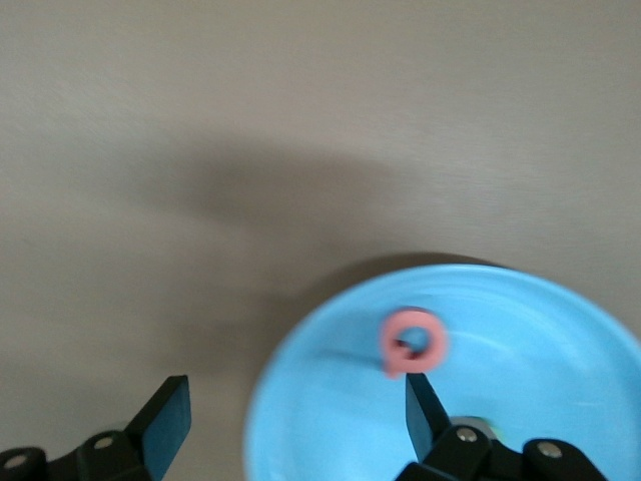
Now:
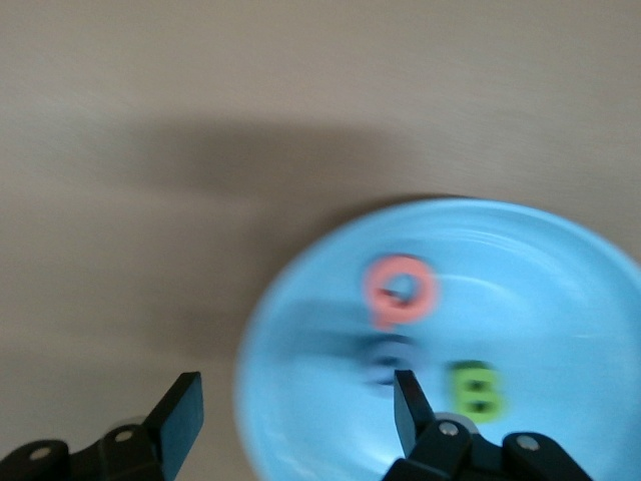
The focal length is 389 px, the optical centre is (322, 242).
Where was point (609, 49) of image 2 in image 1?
[621, 142]
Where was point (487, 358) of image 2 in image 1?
[488, 415]
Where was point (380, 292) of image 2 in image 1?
[392, 341]
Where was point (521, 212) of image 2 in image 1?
[533, 283]
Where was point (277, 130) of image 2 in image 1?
[312, 181]
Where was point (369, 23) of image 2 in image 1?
[406, 95]
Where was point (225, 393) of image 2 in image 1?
[231, 424]
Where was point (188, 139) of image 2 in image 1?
[227, 180]
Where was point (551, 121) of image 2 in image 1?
[565, 199]
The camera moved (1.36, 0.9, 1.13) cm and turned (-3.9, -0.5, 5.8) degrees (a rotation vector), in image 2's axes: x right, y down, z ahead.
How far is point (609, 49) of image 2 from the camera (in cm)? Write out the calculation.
Same point in image 1: (621, 142)
Lens distortion: small
With the camera's turn undone = (621, 142) rotated by (3.9, 0.5, -5.8) degrees = (620, 81)
Disparity in y = 81 − 49 = 32 px
Pixels from centre = 81 − 242 = -161 px
Depth = (focal length × move down − pixels from centre × move ahead) ÷ disparity = (389 × 0.9 − (-161) × 1.13) ÷ 32 = (350.1 − (-181.93)) ÷ 32 = 532.03 ÷ 32 = 16.6 cm
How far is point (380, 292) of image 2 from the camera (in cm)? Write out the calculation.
Same point in image 1: (392, 341)
Lens distortion: small
With the camera's turn undone = (392, 341) rotated by (3.9, 0.5, -5.8) degrees = (403, 306)
Disparity in x = 403 − 380 = 23 px
Pixels from centre = 403 − 322 = 81 px
Depth = (focal length × move right − pixels from centre × move ahead) ÷ disparity = (389 × 1.36 − 81 × 1.13) ÷ 23 = (529.04 − 91.53) ÷ 23 = 437.51 ÷ 23 = 19.0 cm
